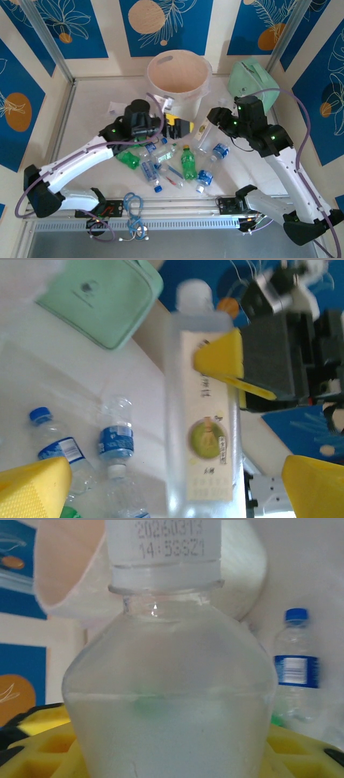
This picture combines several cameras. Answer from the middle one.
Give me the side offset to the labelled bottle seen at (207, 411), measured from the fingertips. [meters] It's 0.023 m right.
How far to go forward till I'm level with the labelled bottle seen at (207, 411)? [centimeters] Approx. 6.3 cm.
